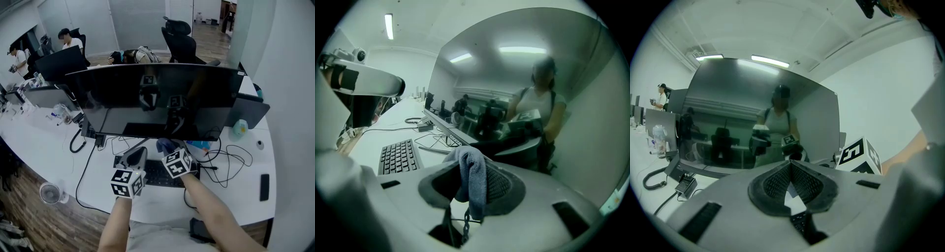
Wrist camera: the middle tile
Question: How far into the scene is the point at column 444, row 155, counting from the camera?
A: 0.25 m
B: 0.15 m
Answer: A: 0.25 m

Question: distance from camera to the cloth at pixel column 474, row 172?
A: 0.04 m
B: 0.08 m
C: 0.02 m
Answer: B: 0.08 m

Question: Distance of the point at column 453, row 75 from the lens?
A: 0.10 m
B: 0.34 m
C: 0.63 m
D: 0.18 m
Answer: D: 0.18 m

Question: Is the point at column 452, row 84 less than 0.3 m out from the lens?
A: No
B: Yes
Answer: B: Yes

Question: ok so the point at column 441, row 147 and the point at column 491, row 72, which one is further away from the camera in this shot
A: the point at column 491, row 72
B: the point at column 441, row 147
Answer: B: the point at column 441, row 147

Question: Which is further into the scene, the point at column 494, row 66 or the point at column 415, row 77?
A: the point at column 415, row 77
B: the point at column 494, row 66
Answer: A: the point at column 415, row 77

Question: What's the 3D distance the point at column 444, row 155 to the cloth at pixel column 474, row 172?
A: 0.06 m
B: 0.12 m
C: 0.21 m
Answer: C: 0.21 m

